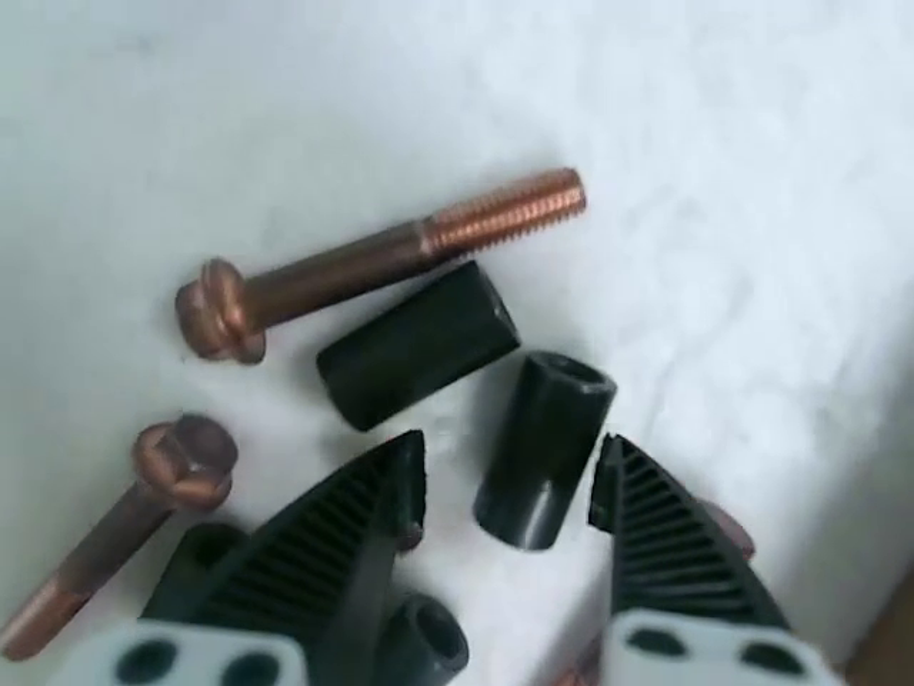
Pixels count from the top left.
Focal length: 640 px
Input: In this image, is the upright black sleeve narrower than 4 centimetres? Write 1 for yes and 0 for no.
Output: 1
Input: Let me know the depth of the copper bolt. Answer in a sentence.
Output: The camera sees the copper bolt at a depth of 11.4 centimetres.
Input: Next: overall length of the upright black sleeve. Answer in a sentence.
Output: The length of the upright black sleeve is about 3.7 centimetres.
